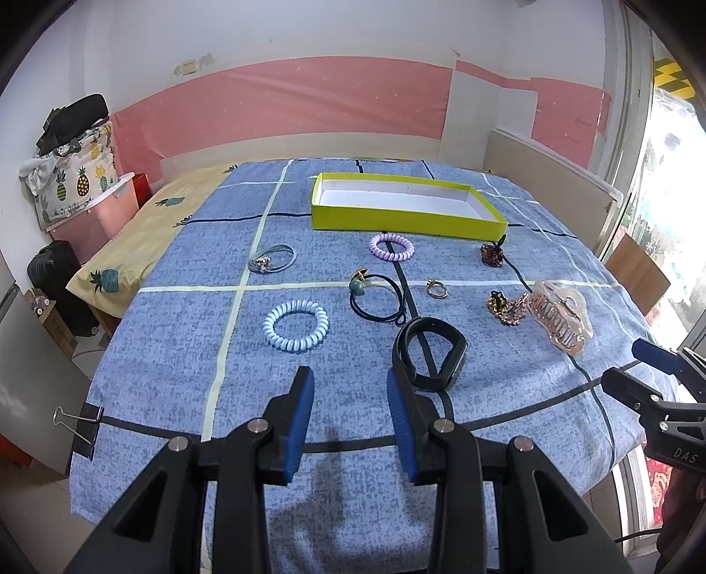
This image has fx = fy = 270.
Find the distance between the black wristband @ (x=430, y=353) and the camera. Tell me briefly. Approximately 8 inches.
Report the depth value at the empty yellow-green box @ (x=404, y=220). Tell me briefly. About 13 inches from the camera.
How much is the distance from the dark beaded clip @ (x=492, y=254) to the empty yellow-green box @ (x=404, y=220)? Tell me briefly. My estimate is 5 inches.
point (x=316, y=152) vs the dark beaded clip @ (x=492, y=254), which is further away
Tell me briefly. It would be point (x=316, y=152).
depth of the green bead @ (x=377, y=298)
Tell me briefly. It's roughly 10 inches from the lens.
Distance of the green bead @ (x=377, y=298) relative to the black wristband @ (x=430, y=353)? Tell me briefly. It comes to 3 inches.
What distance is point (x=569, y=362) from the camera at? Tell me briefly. Somewhere near 8 inches.
